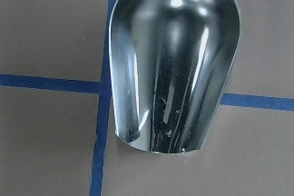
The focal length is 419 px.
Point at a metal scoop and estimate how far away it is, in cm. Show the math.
Position in the image: (175, 68)
Edge pixels: (111, 15), (238, 15)
Apparent size = 238 - 111 = 127 px
Actual size ~ 9.5 cm
Distance from the camera = focal length * actual size / apparent size = 419 * 9.5 / 127 = 31.3 cm
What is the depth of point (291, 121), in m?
0.344
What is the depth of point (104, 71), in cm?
35.9
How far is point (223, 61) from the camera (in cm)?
31.7
